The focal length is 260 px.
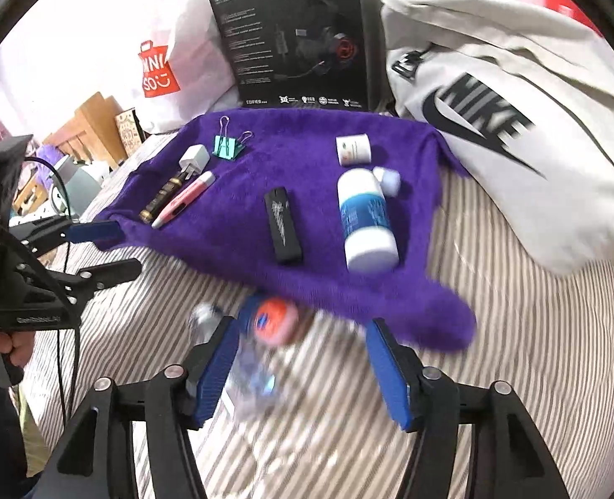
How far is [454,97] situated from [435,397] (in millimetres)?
238

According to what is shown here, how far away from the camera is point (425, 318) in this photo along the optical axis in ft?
0.436

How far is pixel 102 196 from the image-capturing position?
0.348 metres

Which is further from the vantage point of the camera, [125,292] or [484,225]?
[125,292]

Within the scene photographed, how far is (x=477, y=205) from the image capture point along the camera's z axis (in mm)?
206

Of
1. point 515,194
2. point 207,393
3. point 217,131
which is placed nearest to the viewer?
point 207,393

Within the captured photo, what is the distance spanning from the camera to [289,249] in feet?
0.638

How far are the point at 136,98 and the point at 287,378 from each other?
533 mm

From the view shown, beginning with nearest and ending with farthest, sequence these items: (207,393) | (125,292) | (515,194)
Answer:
(207,393) < (515,194) < (125,292)

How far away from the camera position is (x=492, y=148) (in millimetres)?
161

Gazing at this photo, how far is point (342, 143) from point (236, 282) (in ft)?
0.533

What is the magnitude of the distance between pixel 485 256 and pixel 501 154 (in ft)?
0.284

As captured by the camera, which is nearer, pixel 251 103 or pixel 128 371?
pixel 128 371

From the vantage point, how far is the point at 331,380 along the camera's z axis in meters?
0.151

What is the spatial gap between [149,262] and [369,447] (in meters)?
0.259

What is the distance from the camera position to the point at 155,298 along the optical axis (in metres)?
0.209

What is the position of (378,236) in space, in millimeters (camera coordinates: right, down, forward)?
(45, -9, 159)

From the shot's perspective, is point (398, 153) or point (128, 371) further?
point (398, 153)

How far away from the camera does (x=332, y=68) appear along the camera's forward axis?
0.898 ft

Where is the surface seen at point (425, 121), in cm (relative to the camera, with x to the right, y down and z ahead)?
(12.6, -13.6, 22.7)

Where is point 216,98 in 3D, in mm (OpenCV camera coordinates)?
(-149, -251, 354)

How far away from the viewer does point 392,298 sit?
13.7cm

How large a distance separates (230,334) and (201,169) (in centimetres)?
25.2
